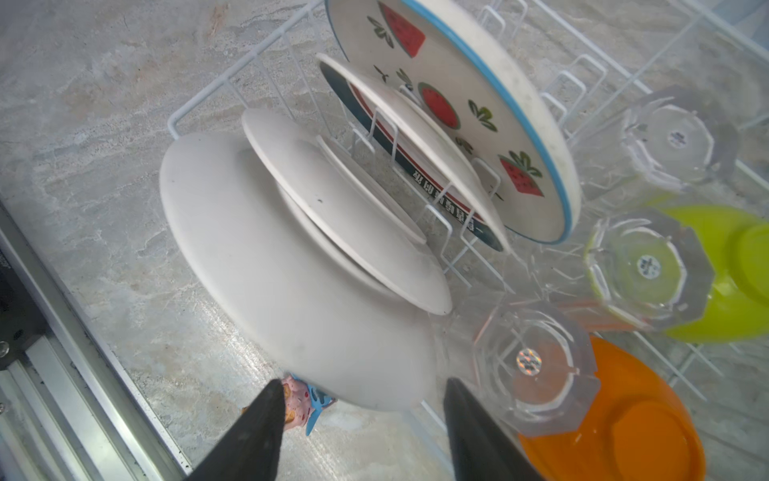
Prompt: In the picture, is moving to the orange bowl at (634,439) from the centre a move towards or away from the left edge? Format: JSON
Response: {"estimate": "away from"}

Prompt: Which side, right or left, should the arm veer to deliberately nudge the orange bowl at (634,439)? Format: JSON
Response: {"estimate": "right"}

